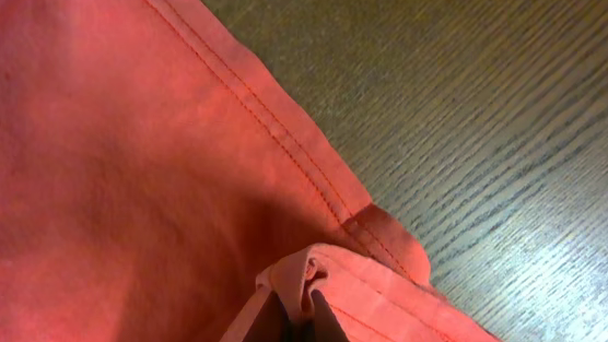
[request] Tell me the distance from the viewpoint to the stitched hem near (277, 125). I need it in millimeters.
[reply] 154 millimetres from the camera.
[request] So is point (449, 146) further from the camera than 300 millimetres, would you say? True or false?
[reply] False
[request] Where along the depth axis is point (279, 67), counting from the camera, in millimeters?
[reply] Around 156 millimetres.
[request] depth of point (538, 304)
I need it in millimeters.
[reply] I'd say 165 millimetres.
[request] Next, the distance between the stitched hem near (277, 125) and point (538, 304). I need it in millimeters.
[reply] My estimate is 146 millimetres.
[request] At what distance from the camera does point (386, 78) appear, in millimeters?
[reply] Looks like 157 millimetres.
